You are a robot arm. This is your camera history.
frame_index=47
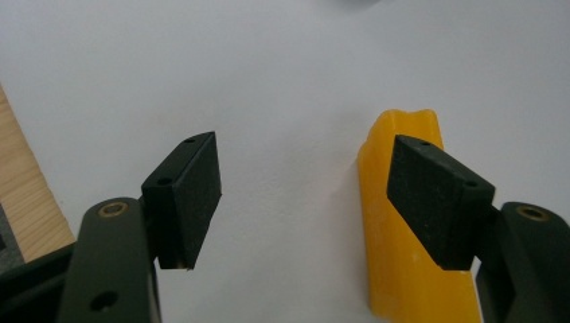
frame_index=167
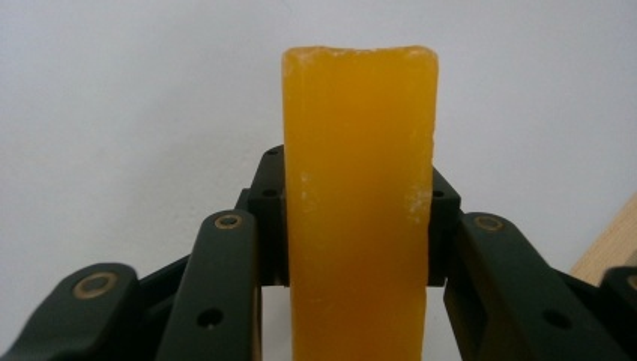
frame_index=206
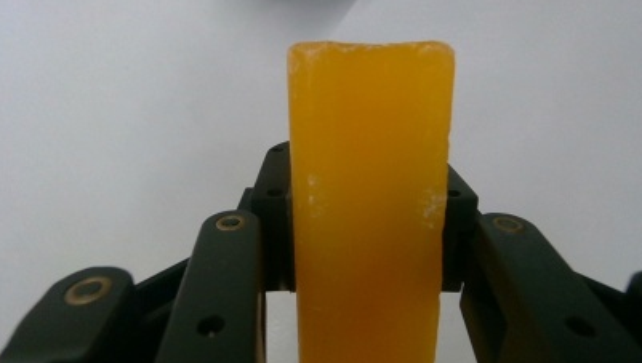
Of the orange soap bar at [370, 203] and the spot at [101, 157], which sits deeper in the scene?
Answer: the spot at [101, 157]
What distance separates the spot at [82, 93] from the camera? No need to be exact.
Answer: around 24 cm
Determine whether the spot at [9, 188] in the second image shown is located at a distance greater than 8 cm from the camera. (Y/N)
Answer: Y
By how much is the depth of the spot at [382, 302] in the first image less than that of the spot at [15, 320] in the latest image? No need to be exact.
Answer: 7 cm
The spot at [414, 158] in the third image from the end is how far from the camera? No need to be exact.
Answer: around 9 cm
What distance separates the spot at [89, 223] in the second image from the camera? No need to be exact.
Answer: around 17 cm
